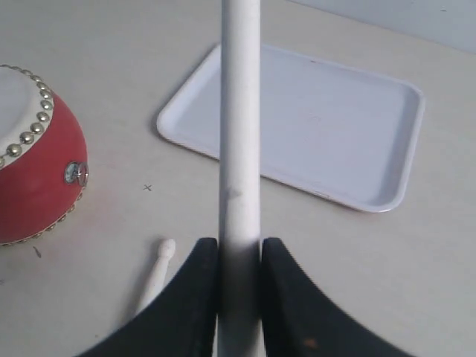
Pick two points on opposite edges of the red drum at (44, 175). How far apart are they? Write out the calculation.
True size ≈ 12.6 cm
Endpoints: (44, 82), (44, 230)
Apparent size = 230 − 82 = 148 px
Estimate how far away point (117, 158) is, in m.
0.39
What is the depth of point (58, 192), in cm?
30.3
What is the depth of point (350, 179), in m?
0.37
